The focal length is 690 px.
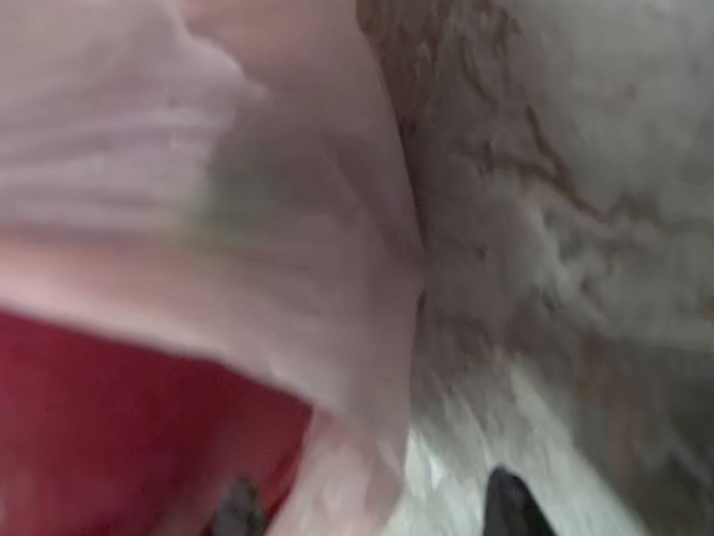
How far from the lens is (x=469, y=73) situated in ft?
0.387

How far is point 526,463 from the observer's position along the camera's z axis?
12.6cm

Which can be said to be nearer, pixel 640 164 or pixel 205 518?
pixel 640 164

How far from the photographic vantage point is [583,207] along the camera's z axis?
0.101 m

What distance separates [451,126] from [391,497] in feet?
0.241

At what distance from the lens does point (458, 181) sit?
0.420 ft

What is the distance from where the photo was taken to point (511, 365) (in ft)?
0.408

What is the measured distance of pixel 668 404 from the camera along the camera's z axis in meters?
0.095

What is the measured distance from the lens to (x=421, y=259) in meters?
0.143

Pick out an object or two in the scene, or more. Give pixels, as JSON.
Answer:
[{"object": "smooth red dragon fruit", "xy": [64, 410]}]

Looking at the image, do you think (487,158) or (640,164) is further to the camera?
(487,158)

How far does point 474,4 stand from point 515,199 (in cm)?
3.2

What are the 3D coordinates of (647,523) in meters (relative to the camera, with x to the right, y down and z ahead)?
(0.041, 0.032, 0.103)

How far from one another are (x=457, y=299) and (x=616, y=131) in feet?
0.171

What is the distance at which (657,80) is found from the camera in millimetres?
84

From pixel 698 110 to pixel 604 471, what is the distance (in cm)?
5.4

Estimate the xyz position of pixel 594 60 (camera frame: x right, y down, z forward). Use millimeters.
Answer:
(33, -27, 92)

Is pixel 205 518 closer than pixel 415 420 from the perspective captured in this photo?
Yes
